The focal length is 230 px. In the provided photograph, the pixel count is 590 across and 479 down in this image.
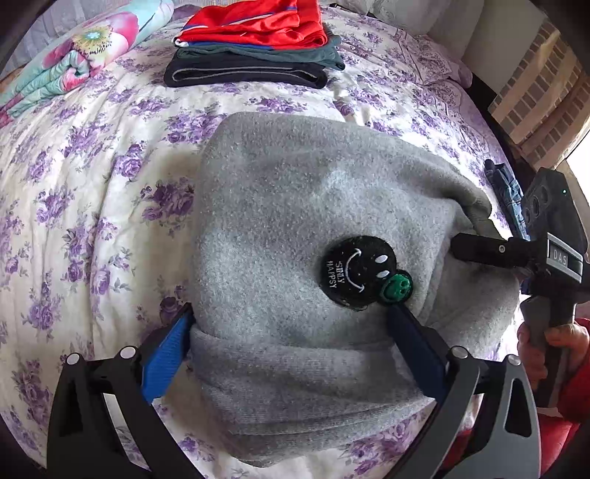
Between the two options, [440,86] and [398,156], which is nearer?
[398,156]

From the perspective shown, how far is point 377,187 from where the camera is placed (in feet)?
0.43

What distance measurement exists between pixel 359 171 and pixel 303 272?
0.234ft

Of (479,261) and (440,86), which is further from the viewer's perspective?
(440,86)

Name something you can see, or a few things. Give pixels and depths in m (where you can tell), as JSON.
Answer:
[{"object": "floral blanket", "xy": [74, 59]}, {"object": "flowered bedspread", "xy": [74, 155]}, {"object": "grey fleece pants", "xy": [280, 228], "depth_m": 0.115}, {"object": "brick wall", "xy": [538, 96]}]

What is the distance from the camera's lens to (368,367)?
9.6 centimetres

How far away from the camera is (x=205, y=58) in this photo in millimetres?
219

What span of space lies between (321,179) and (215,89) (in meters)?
0.23

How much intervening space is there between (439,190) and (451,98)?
0.67 m

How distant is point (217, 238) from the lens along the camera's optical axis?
112mm

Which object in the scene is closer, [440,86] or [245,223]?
[245,223]

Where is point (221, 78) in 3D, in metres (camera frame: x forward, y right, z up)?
(0.243, -0.100, 0.226)

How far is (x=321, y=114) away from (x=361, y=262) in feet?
0.72

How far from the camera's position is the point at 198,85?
237 mm

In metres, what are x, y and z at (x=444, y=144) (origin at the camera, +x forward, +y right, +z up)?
(0.323, 0.279, 0.179)

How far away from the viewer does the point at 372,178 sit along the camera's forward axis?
5.17 inches

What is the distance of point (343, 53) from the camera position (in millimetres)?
396

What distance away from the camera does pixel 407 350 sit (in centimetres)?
8.5
